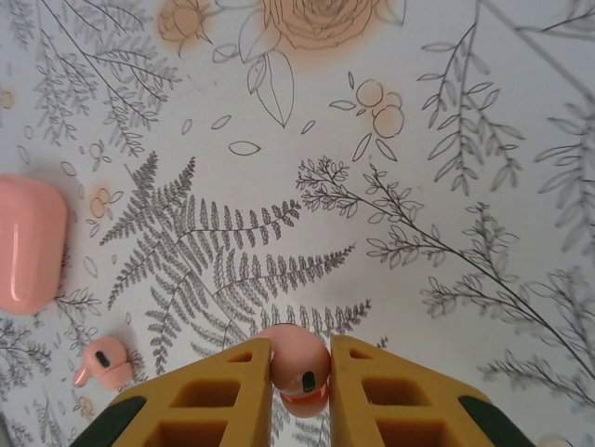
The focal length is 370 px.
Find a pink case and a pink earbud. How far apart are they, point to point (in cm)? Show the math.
Pink case: pixel (33, 213), depth ≈ 15.3 cm
Pink earbud: pixel (104, 356), depth ≈ 14.6 cm
Difference across the image ≈ 6.7 cm
Depth difference = 15.3 - 14.6 = 0.7 cm
Total distance = √(difference across the image² + depth difference²) = √(6.7² + 0.7²) = 6.7 cm
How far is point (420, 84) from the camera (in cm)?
10.6
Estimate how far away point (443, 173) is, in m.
0.105
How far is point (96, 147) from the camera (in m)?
0.157
